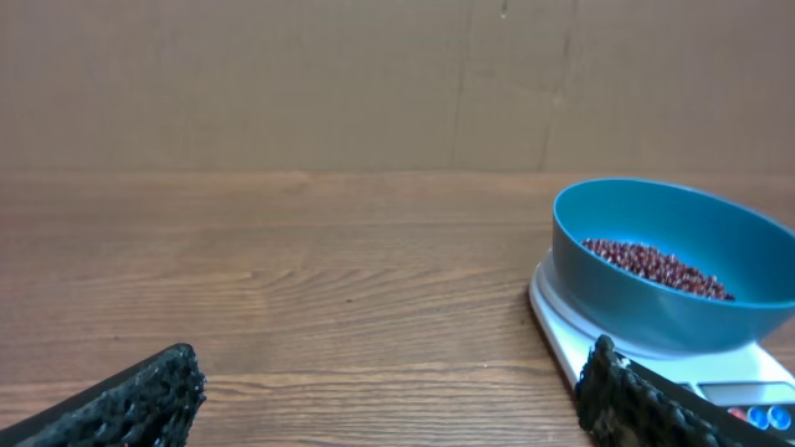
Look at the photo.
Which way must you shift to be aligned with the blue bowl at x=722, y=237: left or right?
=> right
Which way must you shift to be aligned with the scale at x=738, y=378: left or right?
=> right
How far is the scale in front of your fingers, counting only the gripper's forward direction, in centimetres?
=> around 12.8 centimetres
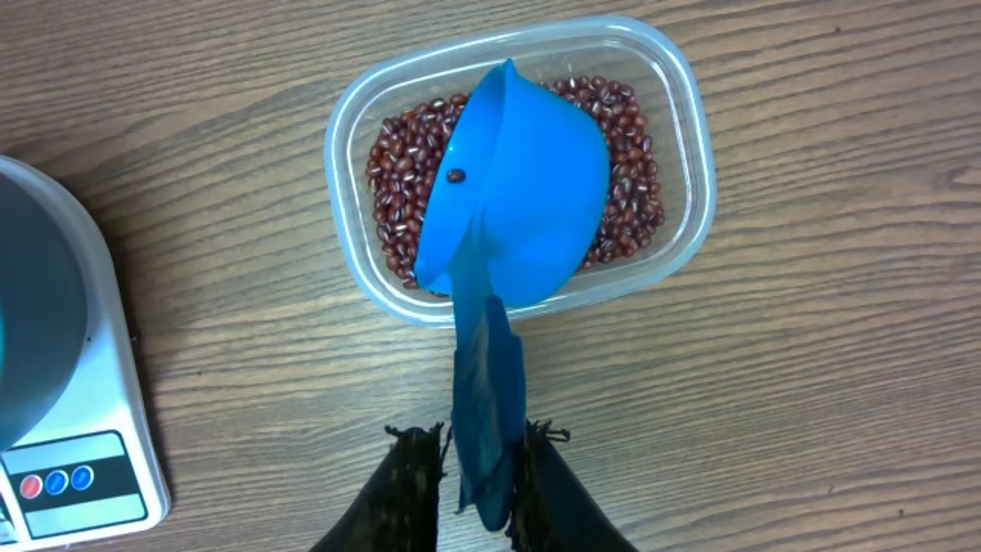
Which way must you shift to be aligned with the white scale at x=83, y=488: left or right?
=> left
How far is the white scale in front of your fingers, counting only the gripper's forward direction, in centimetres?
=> around 12.4 centimetres
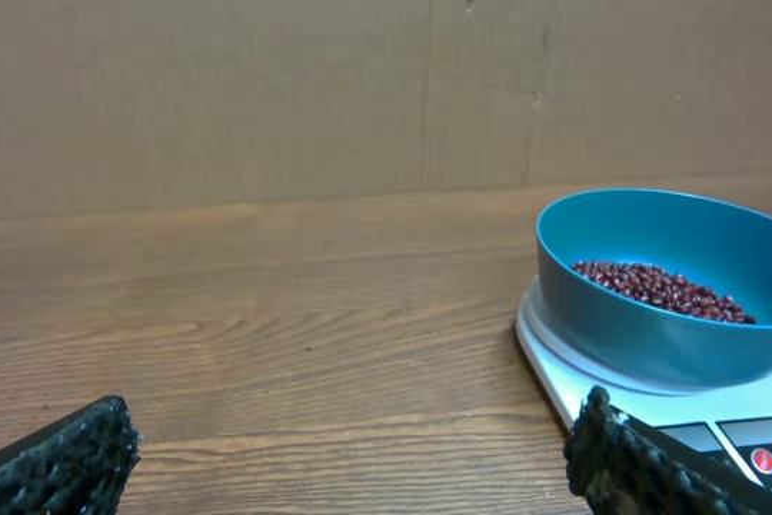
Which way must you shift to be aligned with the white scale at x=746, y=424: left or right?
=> right
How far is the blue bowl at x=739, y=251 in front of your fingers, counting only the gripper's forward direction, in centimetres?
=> around 22.4 centimetres
